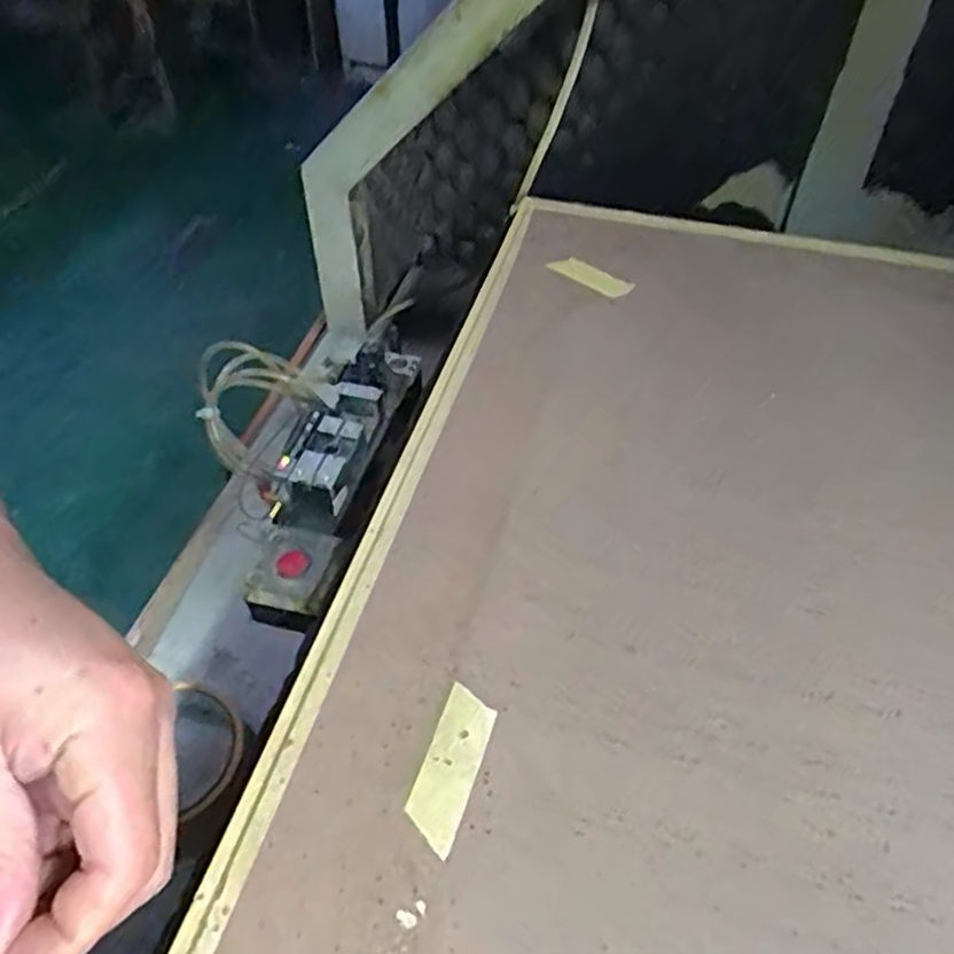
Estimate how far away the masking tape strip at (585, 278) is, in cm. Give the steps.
Edge pixels: (553, 261), (627, 294)
True size ≈ 5.2 cm
Size in the image = √((627 - 553)² + (294 - 261)²) = 81 px
Focal length ≈ 770 px
Depth = focal length × true size / size in the image = 770 × 5.2 / 81 = 49.4 cm
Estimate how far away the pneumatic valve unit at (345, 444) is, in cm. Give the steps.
Edge pixels: (393, 329), (277, 524)
True size ≈ 13.1 cm
Size in the image = √((393 - 277)² + (524 - 329)²) = 227 px
Depth = focal length × true size / size in the image = 770 × 13.1 / 227 = 44.4 cm
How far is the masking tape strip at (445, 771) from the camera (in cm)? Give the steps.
Edge pixels: (475, 696), (424, 839)
True size ≈ 5.5 cm
Size in the image = √((475 - 424)² + (839 - 696)²) = 152 px
Depth = focal length × true size / size in the image = 770 × 5.5 / 152 = 27.9 cm
